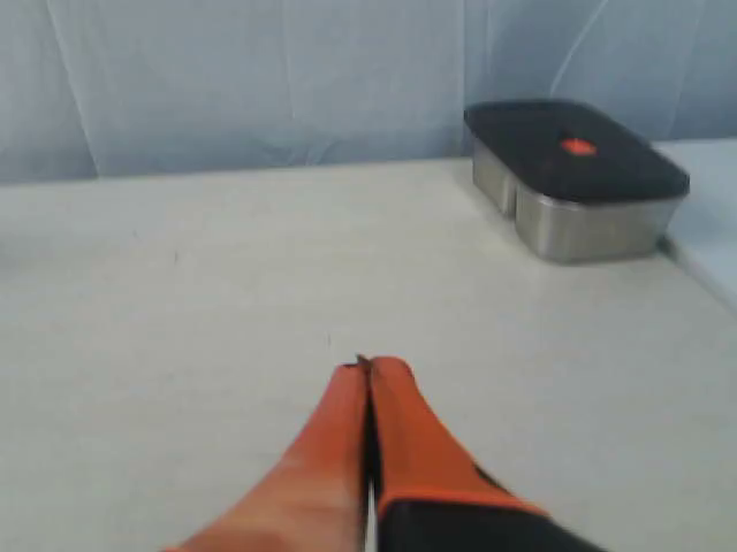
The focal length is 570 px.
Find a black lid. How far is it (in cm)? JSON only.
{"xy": [572, 175], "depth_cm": 49.8}
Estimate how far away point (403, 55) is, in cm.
67.8
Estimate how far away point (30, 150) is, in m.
0.68
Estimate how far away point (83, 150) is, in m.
0.69
